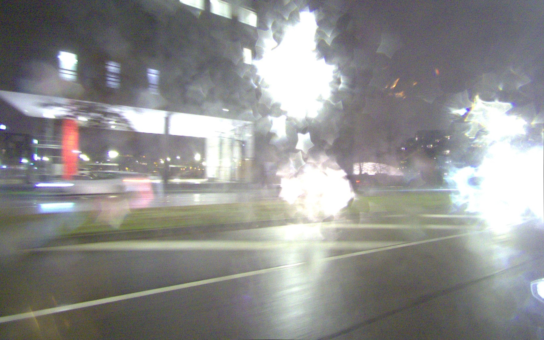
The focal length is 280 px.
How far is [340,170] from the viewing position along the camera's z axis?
39367mm

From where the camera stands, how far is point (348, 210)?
9333mm

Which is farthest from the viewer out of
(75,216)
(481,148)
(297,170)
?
(481,148)

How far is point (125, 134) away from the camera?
19105 millimetres

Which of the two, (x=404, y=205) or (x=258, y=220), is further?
(x=404, y=205)

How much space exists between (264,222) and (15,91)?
25862 mm

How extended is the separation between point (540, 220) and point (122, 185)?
18.9 m

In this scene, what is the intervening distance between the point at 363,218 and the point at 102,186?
1397cm

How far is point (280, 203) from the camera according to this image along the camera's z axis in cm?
1086

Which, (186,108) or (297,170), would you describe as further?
(297,170)

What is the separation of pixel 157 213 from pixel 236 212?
2216mm

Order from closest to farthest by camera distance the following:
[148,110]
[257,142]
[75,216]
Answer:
1. [75,216]
2. [148,110]
3. [257,142]

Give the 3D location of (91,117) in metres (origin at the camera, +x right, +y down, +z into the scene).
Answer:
(-11.65, -3.37, 17.84)

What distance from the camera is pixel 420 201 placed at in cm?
1217

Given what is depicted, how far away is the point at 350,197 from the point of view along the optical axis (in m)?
13.7

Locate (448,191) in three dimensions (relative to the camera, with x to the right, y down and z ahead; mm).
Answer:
(12284, 1328, 19589)

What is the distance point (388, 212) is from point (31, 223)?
33.9ft

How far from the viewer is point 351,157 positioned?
4044cm

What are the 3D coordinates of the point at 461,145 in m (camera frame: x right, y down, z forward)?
(30.27, -4.12, 45.13)

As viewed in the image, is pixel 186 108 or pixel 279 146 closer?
pixel 186 108

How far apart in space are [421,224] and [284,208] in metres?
4.18

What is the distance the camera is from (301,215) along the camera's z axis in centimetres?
824

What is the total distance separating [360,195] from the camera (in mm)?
15029
